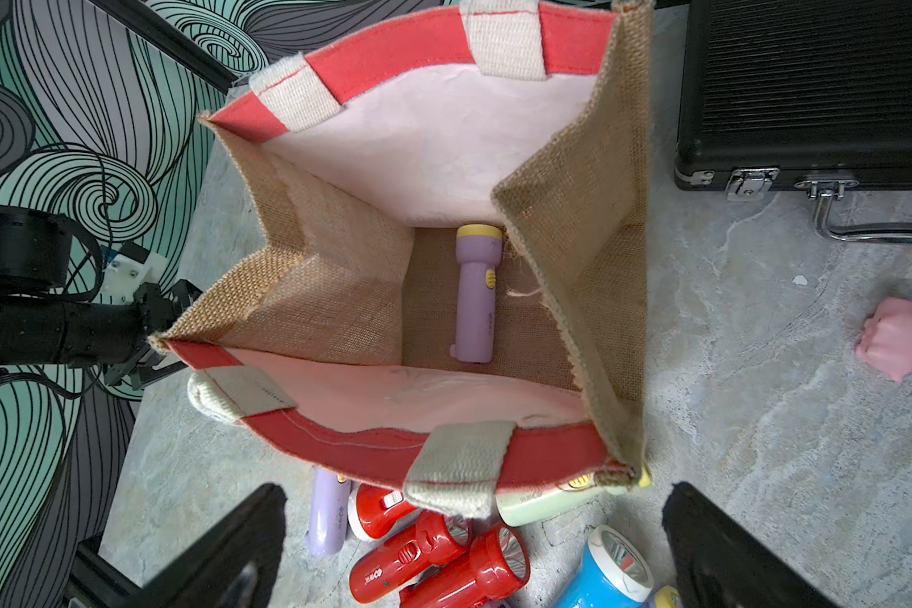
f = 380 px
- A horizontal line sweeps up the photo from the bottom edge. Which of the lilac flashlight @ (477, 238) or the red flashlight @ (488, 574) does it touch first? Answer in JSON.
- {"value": "the red flashlight"}
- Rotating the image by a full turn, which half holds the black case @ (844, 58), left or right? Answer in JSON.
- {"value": "right"}
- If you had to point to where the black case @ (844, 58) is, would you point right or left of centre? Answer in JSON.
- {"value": "right"}
